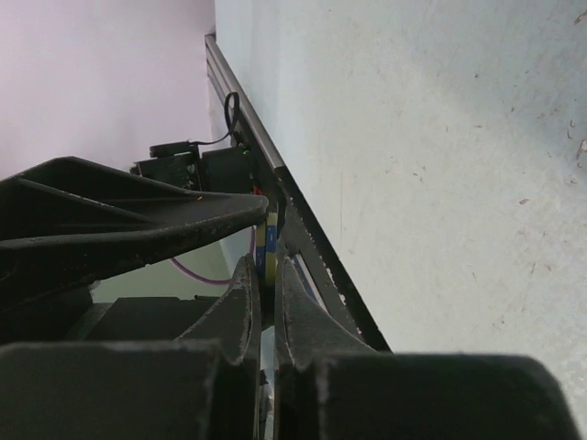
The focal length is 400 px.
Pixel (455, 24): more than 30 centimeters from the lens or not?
No.
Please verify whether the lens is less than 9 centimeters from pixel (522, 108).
No.
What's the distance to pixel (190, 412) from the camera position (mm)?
~30 millimeters.
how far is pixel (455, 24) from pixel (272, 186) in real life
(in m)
~0.304 meters.
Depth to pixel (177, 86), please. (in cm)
~71.6 centimeters.
